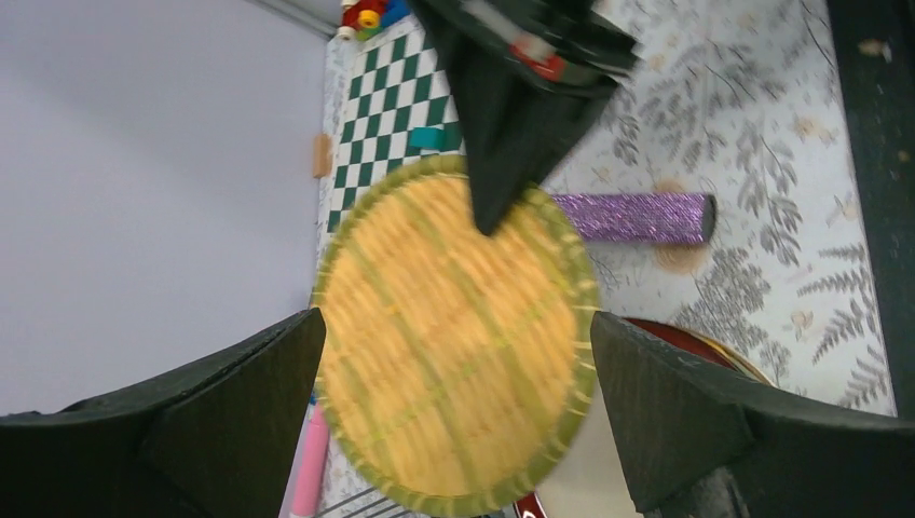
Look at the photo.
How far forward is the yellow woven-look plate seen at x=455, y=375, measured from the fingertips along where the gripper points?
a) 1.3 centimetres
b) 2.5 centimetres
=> b
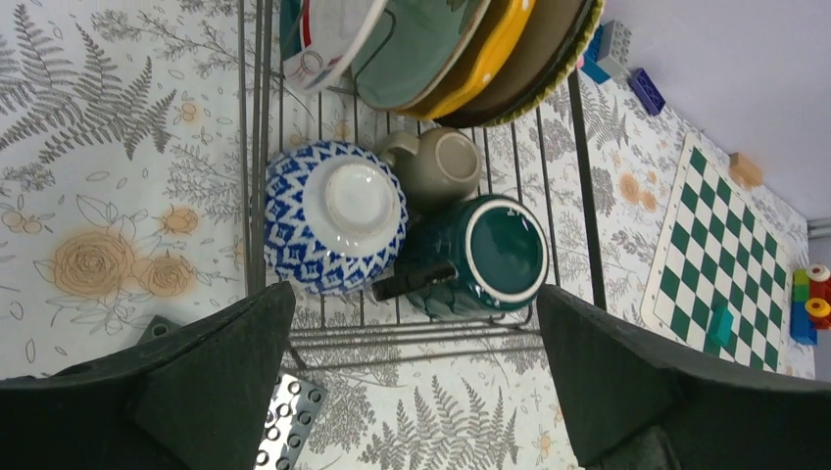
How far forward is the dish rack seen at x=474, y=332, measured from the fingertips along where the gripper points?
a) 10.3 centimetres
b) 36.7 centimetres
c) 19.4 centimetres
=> a
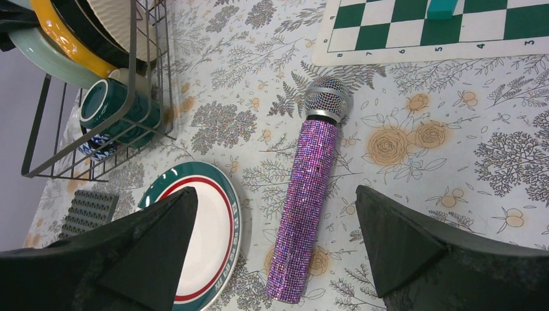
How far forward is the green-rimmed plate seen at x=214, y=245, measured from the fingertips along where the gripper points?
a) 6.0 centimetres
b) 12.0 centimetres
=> a
